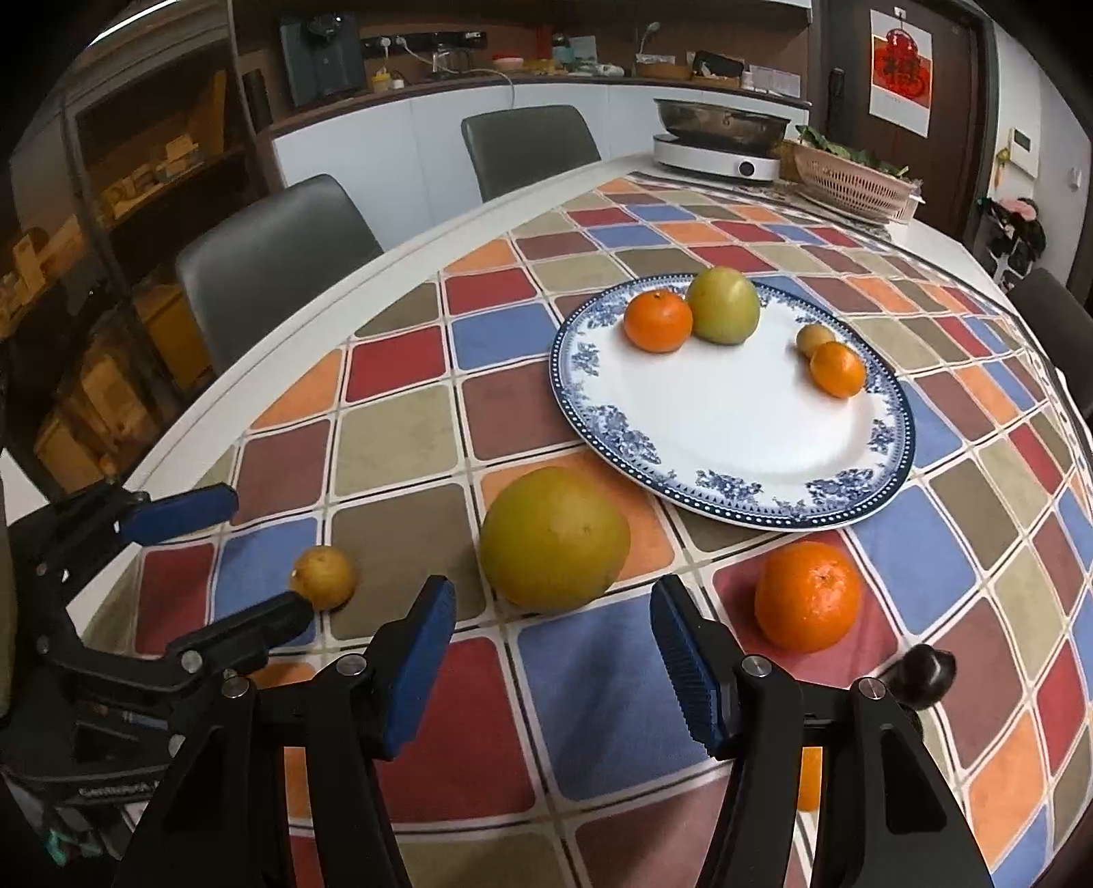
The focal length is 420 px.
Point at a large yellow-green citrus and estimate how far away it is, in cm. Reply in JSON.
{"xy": [555, 537], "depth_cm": 12.2}
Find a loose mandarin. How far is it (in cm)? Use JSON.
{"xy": [807, 596], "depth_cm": 11.2}
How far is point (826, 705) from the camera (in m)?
0.062
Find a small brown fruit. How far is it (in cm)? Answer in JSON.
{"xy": [814, 337], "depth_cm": 21.5}
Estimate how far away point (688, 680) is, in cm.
8.0
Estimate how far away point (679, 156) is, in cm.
55.4
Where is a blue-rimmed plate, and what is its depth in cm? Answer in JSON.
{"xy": [593, 423], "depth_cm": 19.0}
